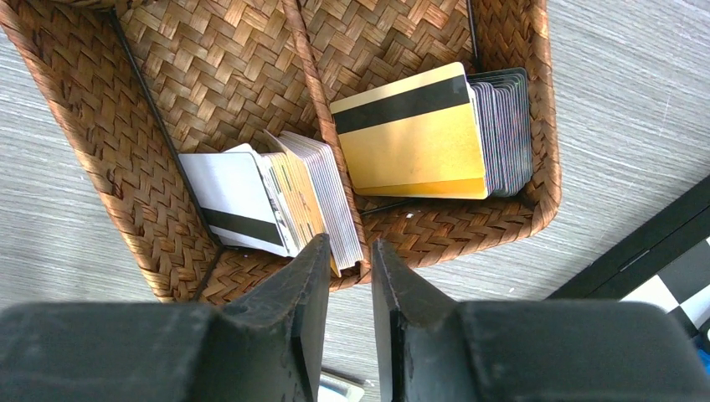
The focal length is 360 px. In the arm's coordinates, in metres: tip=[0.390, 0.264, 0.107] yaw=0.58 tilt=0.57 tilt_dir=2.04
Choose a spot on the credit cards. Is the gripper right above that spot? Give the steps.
Credit cards: at (314, 193)
Spot straight below the gripper: (348, 236)
Gap right in the picture ≈ -0.014 m
Gap up in the picture ≈ 0.019 m
Picture right, in the arm's axes = (cos(yaw), sin(yaw)) = (cos(0.58), sin(0.58)) = (0.836, 0.548)
Picture up, in the arm's axes = (-sin(yaw), cos(yaw)) = (-0.548, 0.836)
Move = gap right × picture right + gap up × picture up = -0.014 × (0.836, 0.548) + 0.019 × (-0.548, 0.836) = (-0.022, 0.008) m
New position = tip + move = (0.390, 0.264) + (-0.022, 0.008) = (0.368, 0.272) m
Length of the move = √((-0.022)² + 0.008²) = 0.023 m
Lined up (within 0.02 m)? 0.023 ≥ 0.02, so no
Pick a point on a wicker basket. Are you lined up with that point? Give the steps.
Wicker basket: at (536, 126)
Spot straight below the gripper: (348, 236)
Gap right in the picture ≈ 0.083 m
Gap up in the picture ≈ 0.046 m
Picture right, in the arm's axes = (cos(yaw), sin(yaw)) = (cos(0.58), sin(0.58)) = (0.836, 0.548)
Picture up, in the arm's axes = (-sin(yaw), cos(yaw)) = (-0.548, 0.836)
Move = gap right × picture right + gap up × picture up = 0.083 × (0.836, 0.548) + 0.046 × (-0.548, 0.836) = (0.044, 0.084) m
New position = tip + move = (0.390, 0.264) + (0.044, 0.084) = (0.434, 0.348) m
Length of the move = √(0.044² + 0.084²) = 0.095 m
Lined up (within 0.02 m)? 0.095 ≥ 0.02, so no
